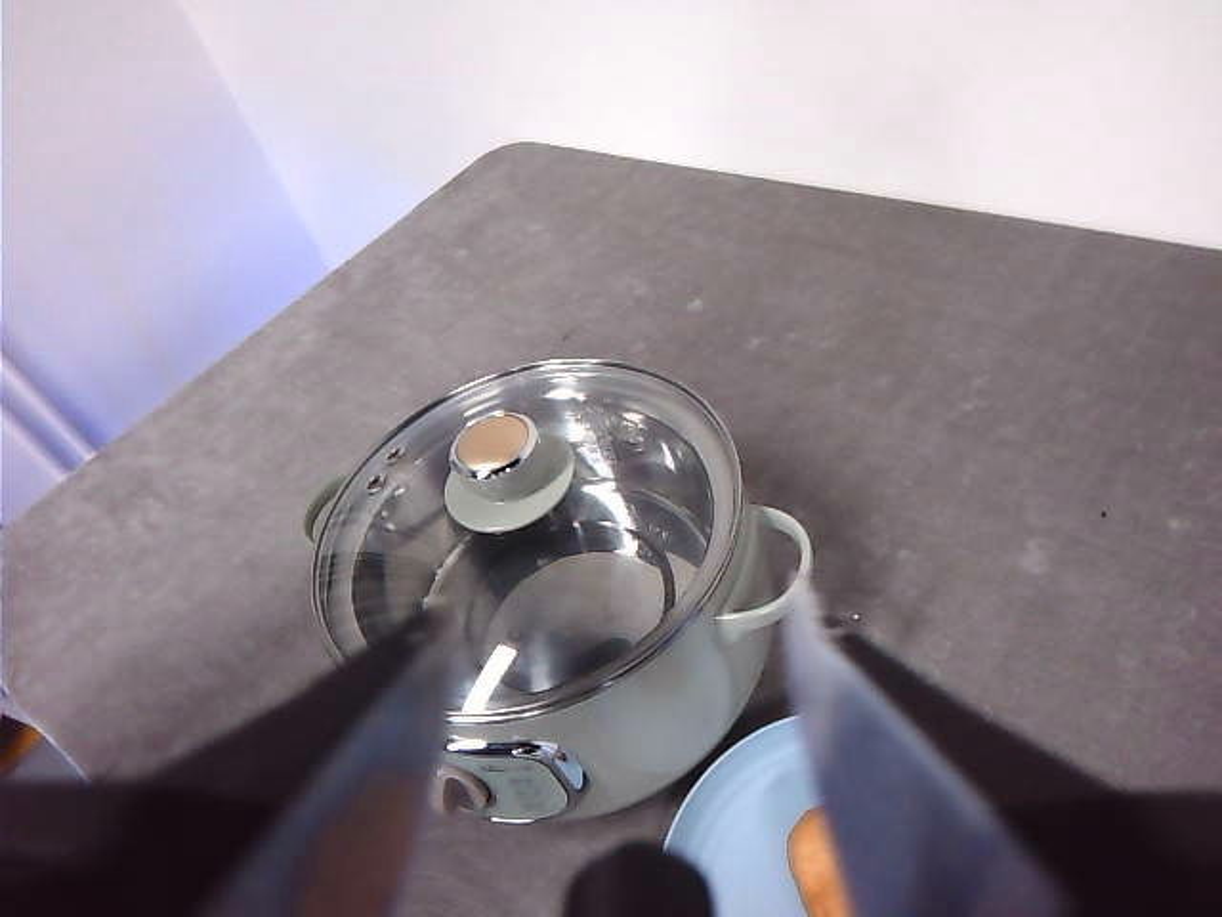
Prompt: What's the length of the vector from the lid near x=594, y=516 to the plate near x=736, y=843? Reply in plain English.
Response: 21.5cm

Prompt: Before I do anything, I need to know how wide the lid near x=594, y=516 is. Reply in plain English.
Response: I'd say 23.4cm.

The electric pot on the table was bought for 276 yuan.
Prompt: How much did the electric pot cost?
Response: 276 yuan

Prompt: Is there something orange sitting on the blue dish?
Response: Yes, there is.

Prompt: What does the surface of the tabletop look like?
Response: It is grey with a mottled, slightly cloudy look and a few small specks.

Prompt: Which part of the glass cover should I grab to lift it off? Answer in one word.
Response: Knob

